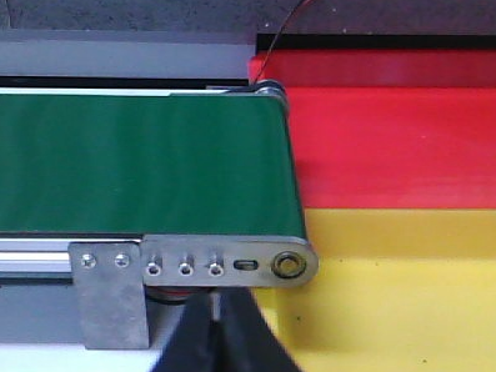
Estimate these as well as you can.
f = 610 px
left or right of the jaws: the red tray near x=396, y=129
right
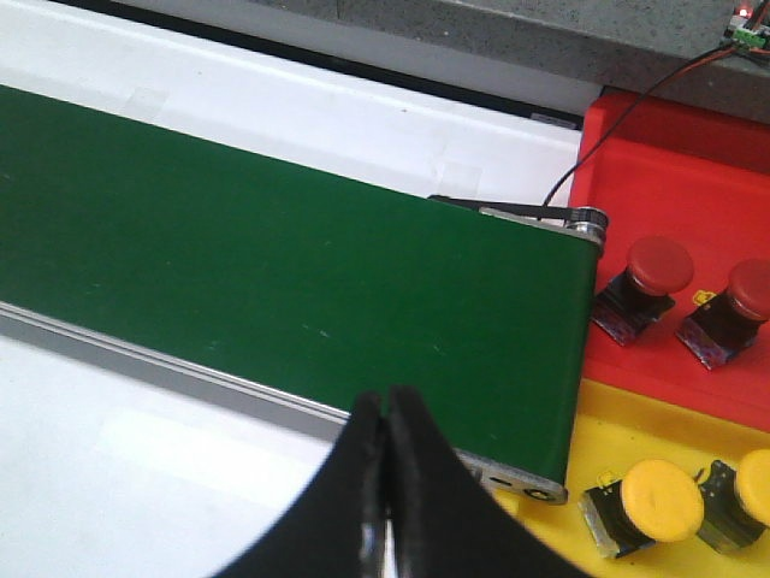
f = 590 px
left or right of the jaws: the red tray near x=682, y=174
right
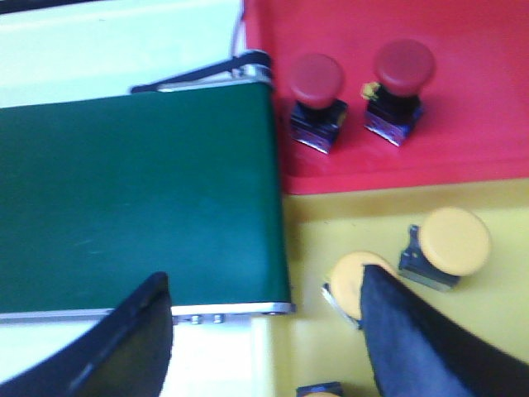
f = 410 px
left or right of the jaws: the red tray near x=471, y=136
right
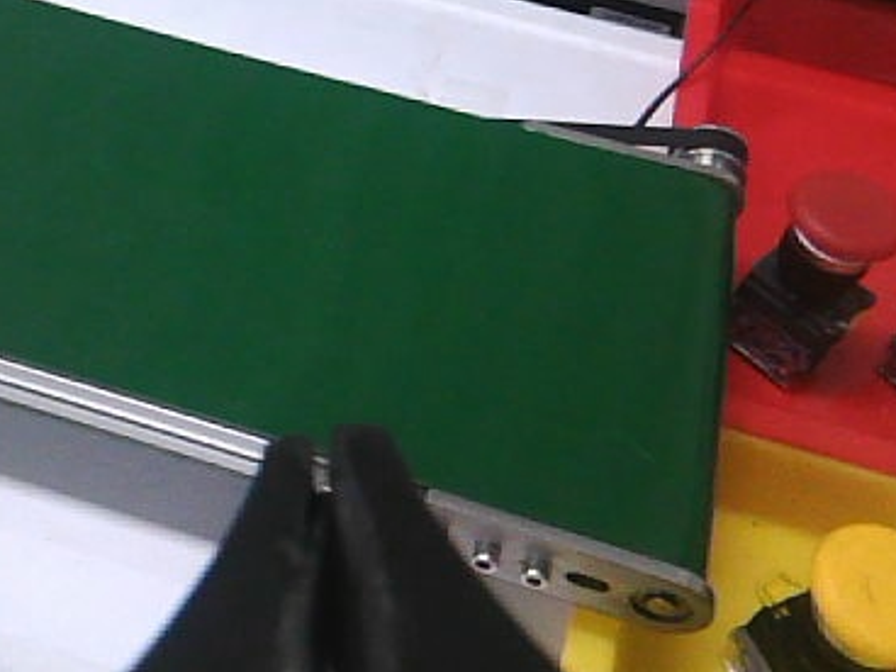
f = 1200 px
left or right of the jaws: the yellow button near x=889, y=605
right
